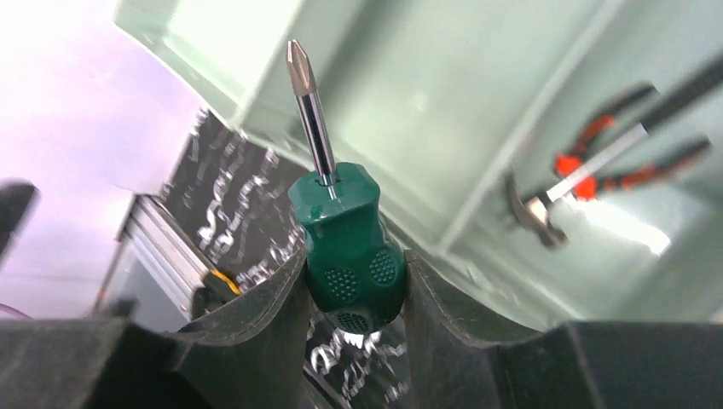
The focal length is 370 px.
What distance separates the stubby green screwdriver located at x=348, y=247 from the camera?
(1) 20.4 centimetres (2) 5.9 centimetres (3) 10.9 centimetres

(3)

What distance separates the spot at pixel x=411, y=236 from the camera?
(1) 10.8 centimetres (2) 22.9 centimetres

(2)

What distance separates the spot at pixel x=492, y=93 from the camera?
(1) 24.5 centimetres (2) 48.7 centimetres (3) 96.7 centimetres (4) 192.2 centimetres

(1)

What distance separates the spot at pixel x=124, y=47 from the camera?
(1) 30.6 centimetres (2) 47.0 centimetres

(2)

